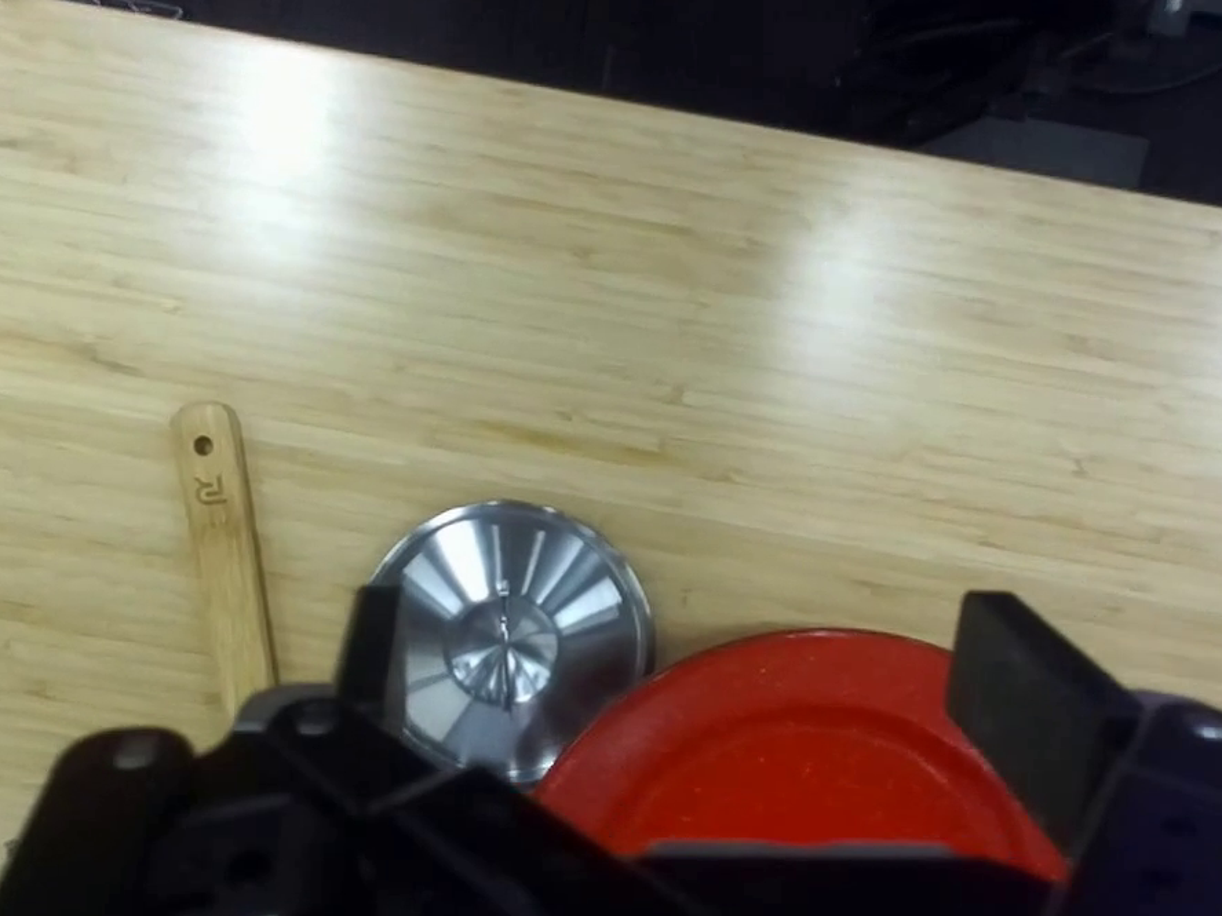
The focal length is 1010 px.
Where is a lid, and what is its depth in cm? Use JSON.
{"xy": [513, 639], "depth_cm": 40.4}
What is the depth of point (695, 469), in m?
0.40
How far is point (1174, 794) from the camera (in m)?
0.10
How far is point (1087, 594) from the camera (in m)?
0.40
